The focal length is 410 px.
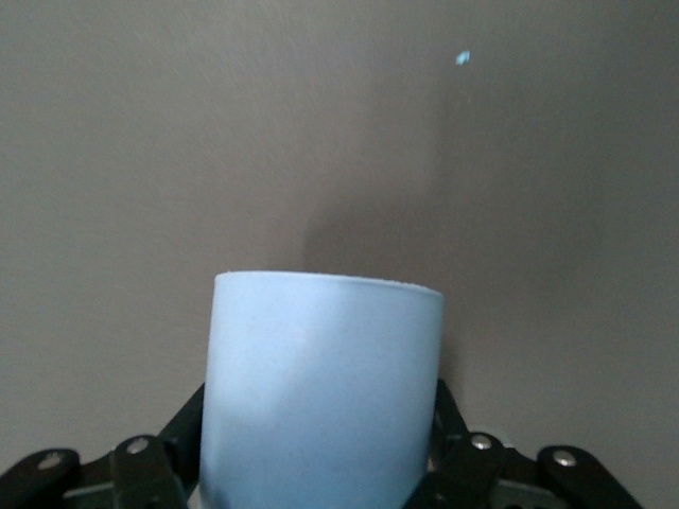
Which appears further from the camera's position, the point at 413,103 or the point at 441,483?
the point at 413,103

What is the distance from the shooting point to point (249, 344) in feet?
0.386

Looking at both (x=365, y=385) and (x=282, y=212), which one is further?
(x=282, y=212)

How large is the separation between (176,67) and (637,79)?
0.752 ft

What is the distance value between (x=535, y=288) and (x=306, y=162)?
128 mm

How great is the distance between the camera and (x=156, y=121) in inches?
8.12

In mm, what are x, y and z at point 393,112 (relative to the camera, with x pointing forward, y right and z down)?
(203, 25, -71)

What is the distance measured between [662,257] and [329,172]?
16.7 cm

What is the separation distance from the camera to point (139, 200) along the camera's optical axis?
0.205 m

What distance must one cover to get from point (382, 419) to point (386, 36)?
0.590ft

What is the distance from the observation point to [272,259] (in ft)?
0.665

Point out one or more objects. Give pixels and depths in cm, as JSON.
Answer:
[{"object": "cup", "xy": [324, 382], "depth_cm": 11.1}]

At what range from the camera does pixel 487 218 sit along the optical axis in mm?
200

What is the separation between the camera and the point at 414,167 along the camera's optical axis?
202mm

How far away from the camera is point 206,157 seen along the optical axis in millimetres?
205

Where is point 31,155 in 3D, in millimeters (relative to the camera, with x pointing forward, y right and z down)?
(207, -159, -51)

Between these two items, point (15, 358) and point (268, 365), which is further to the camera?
point (15, 358)

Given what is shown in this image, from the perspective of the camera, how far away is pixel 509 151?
201mm
